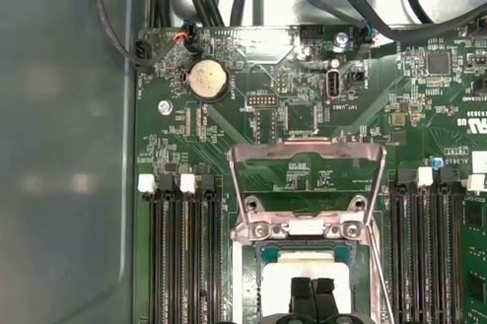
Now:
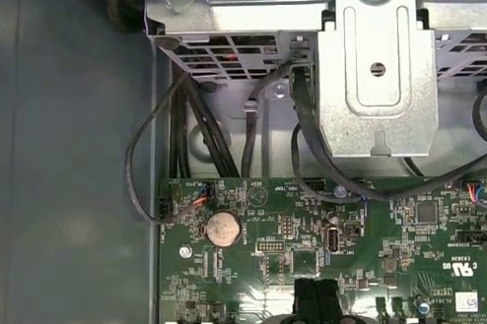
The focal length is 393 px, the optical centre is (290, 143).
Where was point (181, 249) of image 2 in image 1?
[161, 104]
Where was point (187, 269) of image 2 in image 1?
[167, 127]
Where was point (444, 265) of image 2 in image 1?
[458, 121]
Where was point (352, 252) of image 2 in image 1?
[355, 107]
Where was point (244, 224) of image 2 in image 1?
[233, 76]
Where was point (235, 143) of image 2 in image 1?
[223, 0]
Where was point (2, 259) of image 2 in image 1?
out of view
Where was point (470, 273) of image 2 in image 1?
out of view
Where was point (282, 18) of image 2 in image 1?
out of view
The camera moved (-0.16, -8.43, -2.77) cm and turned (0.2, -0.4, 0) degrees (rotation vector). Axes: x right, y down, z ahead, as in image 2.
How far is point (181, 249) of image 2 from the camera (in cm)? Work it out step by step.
Match in image 1: (161, 104)
Lens distortion: small
Corrected for the turn = (161, 104) rotated by (-0.2, 0.4, 0) degrees = (164, 105)
Shift in y = 105 − 249 = -144 px
Pixels from centre = 105 − 143 = -38 px
Depth = (focal length × move down − pixels from centre × move ahead) ÷ shift = (393 × (-8.43) − (-38) × (-2.77)) ÷ (-144) = (-3312.99 − 105.26) ÷ (-144) = -3418.25 ÷ (-144) = 23.7 cm
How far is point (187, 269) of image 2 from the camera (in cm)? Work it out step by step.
Match in image 1: (167, 127)
Lens distortion: small
Corrected for the turn = (167, 127) rotated by (-0.2, 0.4, 0) degrees = (170, 128)
Shift in y = 128 − 269 = -141 px
Pixels from centre = 128 − 143 = -15 px
Depth = (focal length × move down − pixels from centre × move ahead) ÷ shift = (393 × (-8.43) − (-15) × (-2.77)) ÷ (-141) = (-3312.99 − 41.55) ÷ (-141) = -3354.54 ÷ (-141) = 23.8 cm
